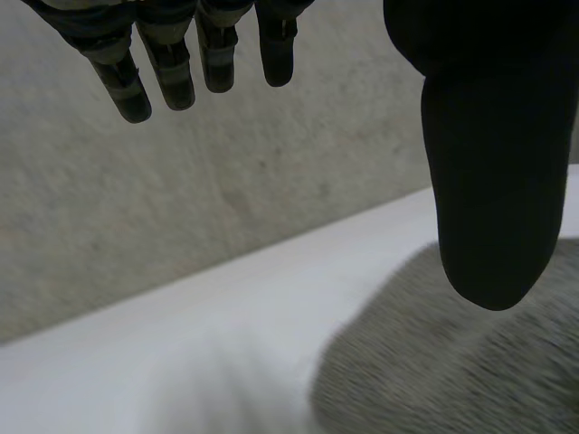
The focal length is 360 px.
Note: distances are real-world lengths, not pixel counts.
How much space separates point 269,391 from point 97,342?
0.280 metres

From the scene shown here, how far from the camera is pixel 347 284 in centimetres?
43.9

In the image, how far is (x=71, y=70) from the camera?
522 millimetres

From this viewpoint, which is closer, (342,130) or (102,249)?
(102,249)

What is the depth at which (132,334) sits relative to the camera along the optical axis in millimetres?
444

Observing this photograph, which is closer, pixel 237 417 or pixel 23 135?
pixel 237 417

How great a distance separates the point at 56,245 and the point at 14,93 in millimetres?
223

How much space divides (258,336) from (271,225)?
326 mm

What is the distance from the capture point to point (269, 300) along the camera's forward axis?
1.465ft

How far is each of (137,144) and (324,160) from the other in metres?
0.343

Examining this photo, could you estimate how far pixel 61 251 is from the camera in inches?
21.12

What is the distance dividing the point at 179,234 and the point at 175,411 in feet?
1.182

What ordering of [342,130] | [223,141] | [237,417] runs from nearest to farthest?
[237,417], [223,141], [342,130]

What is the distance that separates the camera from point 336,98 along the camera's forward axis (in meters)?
0.708

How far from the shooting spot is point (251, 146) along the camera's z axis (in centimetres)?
64.6

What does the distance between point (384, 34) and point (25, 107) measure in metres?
0.665

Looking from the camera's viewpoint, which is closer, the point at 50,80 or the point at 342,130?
the point at 50,80

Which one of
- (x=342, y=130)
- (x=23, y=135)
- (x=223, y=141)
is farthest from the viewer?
(x=342, y=130)

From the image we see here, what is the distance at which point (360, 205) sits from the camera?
2.476ft

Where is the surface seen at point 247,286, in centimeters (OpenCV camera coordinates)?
(-6.2, 9.5, 51.1)

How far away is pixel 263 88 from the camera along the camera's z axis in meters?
0.645

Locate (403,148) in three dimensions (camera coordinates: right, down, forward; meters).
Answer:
(0.250, -0.159, 0.787)

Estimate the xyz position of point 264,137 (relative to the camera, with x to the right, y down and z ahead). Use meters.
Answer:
(-0.047, -0.151, 0.654)
